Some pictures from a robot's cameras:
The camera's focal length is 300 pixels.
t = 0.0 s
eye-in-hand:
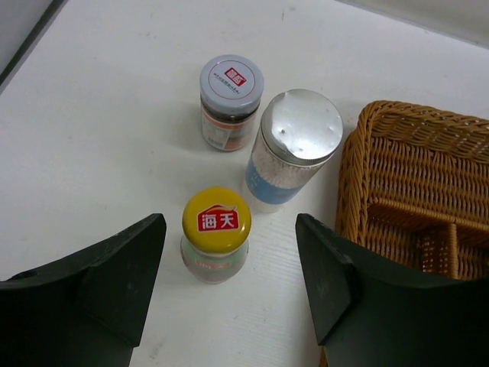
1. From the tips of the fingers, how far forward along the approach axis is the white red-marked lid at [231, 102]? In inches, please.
6.0 in
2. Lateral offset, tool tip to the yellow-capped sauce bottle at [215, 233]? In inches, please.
0.3 in left
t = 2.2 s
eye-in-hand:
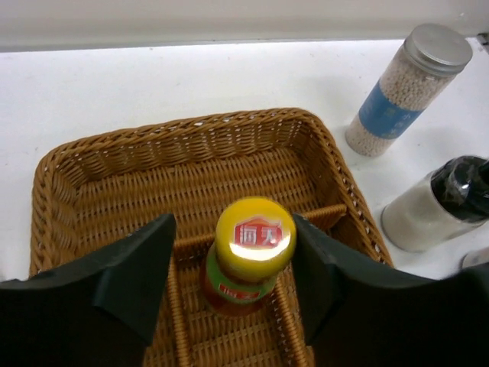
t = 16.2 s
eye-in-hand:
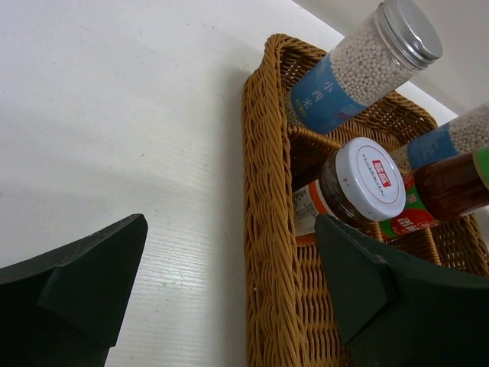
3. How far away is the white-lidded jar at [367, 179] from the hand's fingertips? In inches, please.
4.1 in
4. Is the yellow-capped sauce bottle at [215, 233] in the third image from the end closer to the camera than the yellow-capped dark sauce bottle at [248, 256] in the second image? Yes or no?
no
